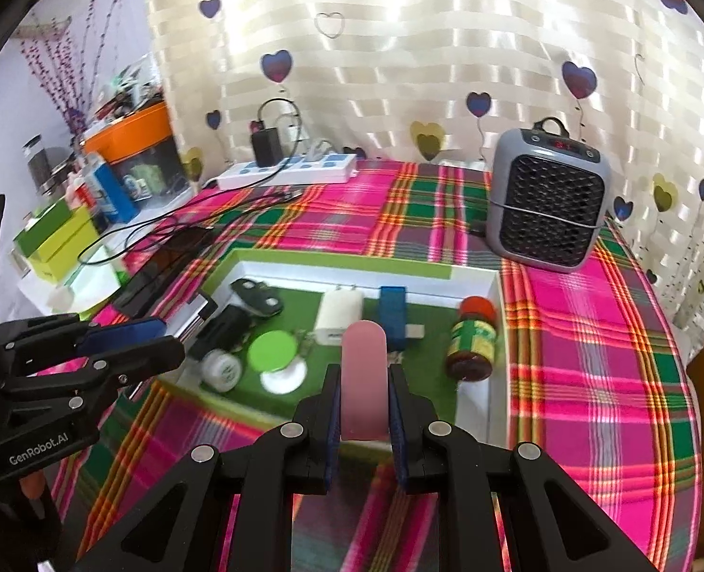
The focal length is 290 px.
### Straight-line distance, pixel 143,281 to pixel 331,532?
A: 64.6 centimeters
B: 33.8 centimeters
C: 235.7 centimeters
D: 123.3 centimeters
B

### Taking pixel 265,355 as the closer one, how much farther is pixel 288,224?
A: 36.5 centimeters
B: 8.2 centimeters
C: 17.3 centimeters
C

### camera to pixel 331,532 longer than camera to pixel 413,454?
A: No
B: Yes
B

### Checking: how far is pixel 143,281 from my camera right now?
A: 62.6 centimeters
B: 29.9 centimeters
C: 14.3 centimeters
B

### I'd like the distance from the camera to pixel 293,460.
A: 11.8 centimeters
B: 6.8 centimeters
B

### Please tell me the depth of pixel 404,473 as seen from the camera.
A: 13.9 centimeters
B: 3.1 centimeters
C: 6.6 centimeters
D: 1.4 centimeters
C

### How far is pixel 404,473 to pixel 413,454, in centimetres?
0.6 centimeters.

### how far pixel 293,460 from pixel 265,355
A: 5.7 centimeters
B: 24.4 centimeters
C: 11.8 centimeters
C

